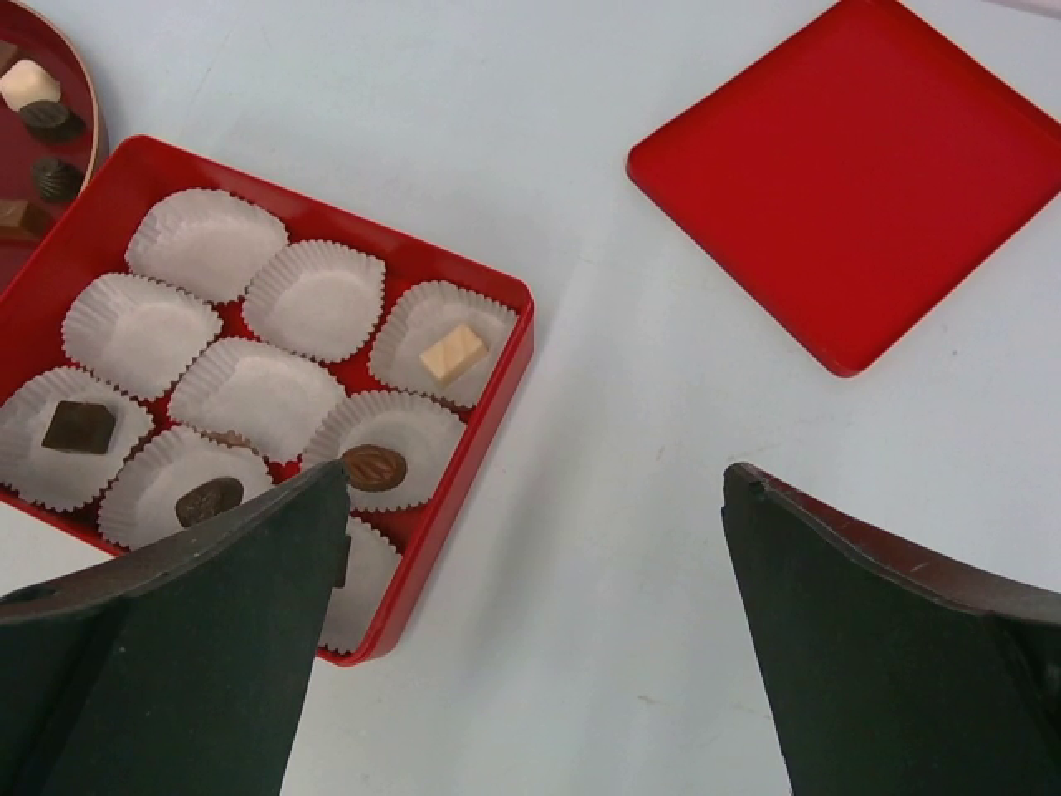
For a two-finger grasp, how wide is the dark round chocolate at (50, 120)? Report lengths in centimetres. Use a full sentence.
The width of the dark round chocolate at (50, 120) is 3.2 centimetres.
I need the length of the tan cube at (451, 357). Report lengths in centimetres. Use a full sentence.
The estimate for the length of the tan cube at (451, 357) is 3.3 centimetres.
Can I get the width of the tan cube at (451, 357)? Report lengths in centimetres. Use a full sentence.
The estimated width of the tan cube at (451, 357) is 2.2 centimetres.
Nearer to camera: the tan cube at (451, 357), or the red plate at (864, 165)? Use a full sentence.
Comparing how far the tan cube at (451, 357) and the red plate at (864, 165) are from the camera, the nearer is the tan cube.
